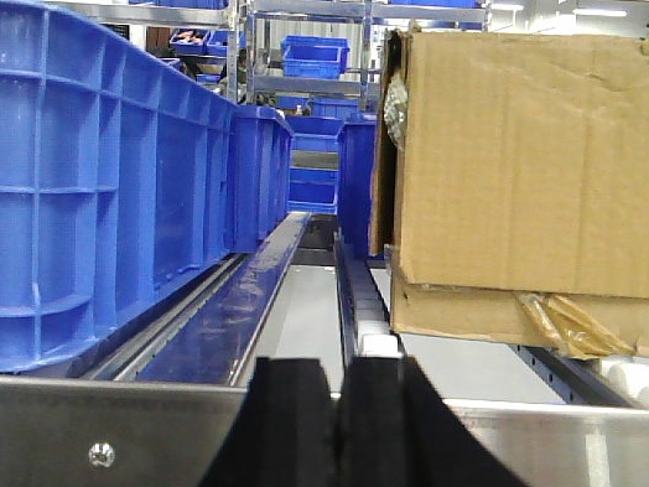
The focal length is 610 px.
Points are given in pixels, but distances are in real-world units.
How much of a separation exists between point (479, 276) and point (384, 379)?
0.286 meters

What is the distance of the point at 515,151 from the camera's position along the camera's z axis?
1.203 ft

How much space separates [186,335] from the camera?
322 millimetres

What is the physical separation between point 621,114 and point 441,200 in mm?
114

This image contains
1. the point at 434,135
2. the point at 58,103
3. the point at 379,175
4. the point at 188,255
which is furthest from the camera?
the point at 188,255

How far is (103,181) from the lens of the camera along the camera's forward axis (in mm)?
322

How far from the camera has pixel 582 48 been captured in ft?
1.175

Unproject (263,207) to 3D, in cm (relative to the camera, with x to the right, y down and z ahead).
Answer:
(-7.3, -4.3, 73.5)

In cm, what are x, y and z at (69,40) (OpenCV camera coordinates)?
(-11.3, -9.0, 27.4)

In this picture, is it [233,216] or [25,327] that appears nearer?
[25,327]

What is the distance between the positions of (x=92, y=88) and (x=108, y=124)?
0.032 meters

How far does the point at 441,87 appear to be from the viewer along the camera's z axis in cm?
36.9

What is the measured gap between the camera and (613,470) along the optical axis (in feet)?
0.705

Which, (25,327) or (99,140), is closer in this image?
(25,327)

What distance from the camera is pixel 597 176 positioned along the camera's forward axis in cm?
36.1

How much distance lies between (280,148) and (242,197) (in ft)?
0.624

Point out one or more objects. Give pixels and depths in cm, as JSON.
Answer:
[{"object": "cardboard box", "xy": [556, 181], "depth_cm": 36.5}]

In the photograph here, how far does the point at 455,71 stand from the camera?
36.8 centimetres
